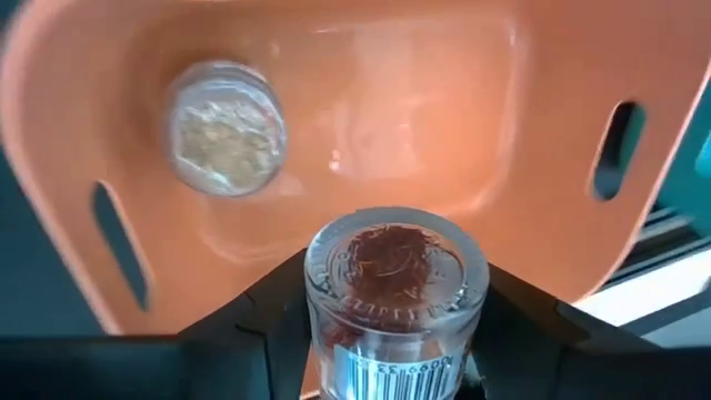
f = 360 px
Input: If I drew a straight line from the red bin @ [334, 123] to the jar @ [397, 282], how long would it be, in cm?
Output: 10.7 cm
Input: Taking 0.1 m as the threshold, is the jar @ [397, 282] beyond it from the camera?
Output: no
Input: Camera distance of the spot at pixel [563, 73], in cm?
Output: 16.8 cm
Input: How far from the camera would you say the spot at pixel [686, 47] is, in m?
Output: 0.124 m
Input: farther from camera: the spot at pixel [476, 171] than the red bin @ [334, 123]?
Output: yes
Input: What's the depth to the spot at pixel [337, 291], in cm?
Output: 7.6 cm
